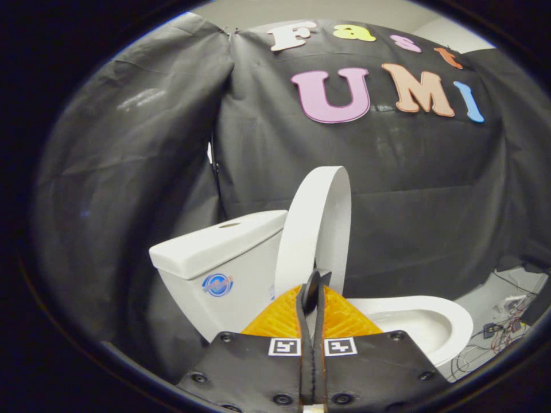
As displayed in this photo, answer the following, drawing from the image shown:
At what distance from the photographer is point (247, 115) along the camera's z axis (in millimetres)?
669

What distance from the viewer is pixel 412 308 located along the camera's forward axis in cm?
30.0

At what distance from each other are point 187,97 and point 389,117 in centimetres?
73.9

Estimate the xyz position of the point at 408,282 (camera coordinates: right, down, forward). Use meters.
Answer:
(0.568, 0.391, 0.610)

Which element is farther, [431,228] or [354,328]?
[431,228]

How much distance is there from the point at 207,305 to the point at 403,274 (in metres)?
0.770

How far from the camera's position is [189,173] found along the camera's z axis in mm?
571

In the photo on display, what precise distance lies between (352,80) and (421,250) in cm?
87.0

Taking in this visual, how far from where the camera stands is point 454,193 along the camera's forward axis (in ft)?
1.742

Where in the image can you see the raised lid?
(317, 223)

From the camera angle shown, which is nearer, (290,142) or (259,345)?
(259,345)

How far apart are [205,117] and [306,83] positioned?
42.0 centimetres

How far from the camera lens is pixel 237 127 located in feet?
2.216

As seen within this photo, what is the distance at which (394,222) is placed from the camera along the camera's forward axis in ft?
1.996

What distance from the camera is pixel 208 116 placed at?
2.000ft

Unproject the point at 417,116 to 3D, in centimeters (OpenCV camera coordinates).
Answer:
(53.5, -43.6, 50.6)

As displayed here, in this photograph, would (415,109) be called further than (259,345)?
Yes

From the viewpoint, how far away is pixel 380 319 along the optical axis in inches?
12.92
